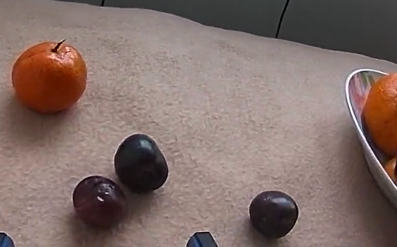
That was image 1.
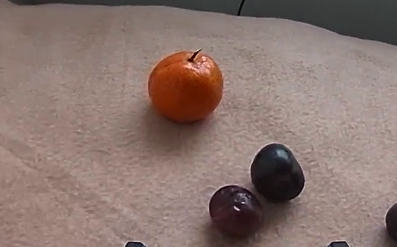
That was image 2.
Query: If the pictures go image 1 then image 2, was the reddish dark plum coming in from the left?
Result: yes
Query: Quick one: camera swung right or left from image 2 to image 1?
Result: right
